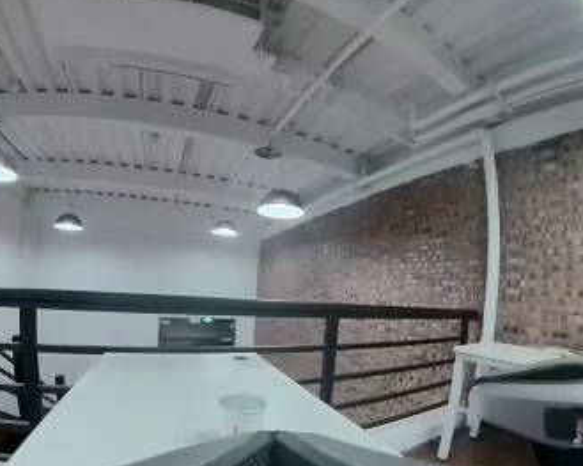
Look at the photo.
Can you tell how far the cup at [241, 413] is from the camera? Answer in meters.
0.31

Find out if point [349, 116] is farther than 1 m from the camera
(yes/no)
yes

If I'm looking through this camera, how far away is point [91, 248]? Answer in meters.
4.88

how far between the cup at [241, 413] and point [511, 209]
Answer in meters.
2.62

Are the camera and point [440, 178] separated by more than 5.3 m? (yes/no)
no

